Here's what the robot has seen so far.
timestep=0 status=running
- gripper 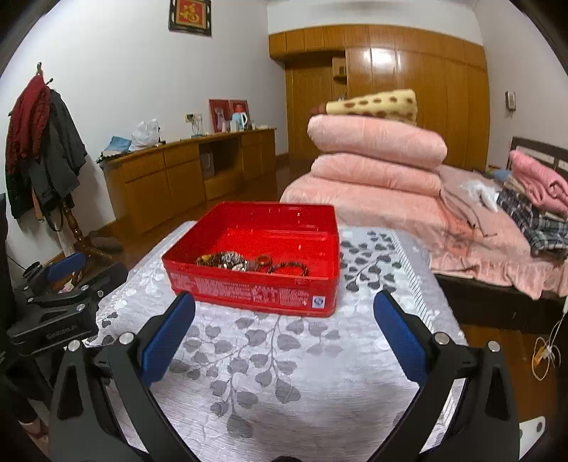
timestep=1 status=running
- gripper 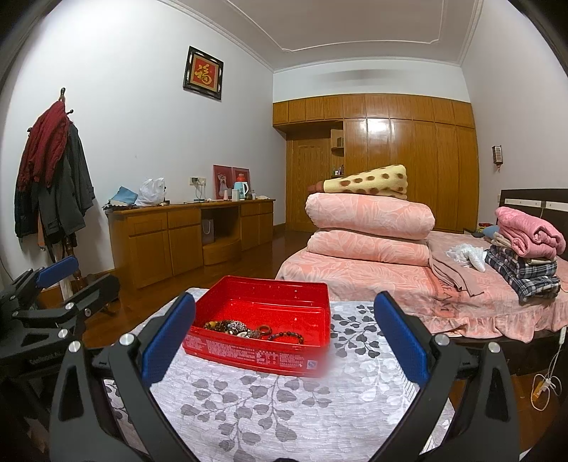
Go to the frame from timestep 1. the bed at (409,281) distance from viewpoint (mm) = 779
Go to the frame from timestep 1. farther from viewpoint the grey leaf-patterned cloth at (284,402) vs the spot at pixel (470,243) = spot at pixel (470,243)
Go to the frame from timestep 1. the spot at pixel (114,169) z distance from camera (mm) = 1426
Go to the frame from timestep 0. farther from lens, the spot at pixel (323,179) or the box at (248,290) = spot at pixel (323,179)
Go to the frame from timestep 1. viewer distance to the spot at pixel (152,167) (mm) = 1800
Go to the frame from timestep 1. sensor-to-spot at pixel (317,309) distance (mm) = 490
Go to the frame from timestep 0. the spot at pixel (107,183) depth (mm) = 1361
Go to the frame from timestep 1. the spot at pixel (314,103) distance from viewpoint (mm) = 3290
